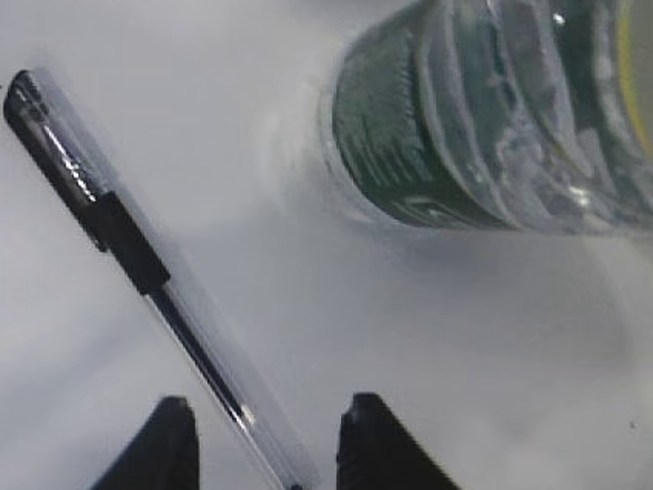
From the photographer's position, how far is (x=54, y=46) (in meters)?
0.211

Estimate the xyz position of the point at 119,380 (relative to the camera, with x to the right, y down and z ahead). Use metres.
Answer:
(-0.061, 0.040, 0.216)

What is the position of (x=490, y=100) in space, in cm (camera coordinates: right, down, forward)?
(2.9, -2.5, 13.6)

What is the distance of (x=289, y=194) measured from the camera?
232 mm

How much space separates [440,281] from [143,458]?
167 mm

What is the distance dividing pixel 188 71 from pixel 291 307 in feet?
0.255

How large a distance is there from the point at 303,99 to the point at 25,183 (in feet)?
0.282

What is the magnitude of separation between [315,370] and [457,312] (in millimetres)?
51

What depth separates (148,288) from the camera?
21.3cm

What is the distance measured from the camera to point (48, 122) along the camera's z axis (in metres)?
0.209

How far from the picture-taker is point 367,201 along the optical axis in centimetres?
20.9

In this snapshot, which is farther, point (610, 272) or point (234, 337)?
point (610, 272)

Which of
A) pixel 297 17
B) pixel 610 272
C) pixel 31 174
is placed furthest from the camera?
pixel 610 272

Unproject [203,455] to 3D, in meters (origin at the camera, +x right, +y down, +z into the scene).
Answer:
(-0.037, 0.063, 0.224)

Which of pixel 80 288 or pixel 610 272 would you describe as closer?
pixel 80 288

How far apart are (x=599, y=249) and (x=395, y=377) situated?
0.085 meters

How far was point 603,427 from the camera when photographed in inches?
10.52

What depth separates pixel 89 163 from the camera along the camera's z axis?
213 millimetres

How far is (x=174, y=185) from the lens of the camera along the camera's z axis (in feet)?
0.725

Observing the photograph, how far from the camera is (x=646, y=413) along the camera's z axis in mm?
273

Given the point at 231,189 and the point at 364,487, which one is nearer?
the point at 364,487

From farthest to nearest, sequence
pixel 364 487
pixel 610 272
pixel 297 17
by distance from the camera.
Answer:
pixel 610 272, pixel 297 17, pixel 364 487

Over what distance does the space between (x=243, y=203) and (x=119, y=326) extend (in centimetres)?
5.2
